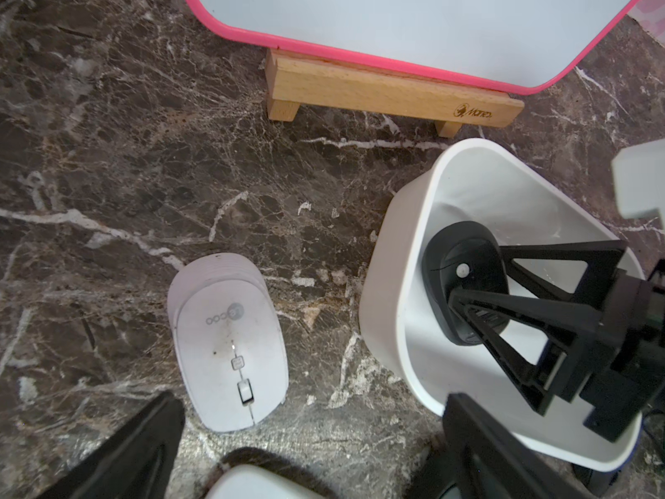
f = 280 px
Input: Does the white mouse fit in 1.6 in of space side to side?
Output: no
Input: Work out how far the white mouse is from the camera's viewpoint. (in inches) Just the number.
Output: 5.9
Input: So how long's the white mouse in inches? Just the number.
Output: 3.9
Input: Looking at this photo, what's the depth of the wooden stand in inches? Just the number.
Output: 6.7
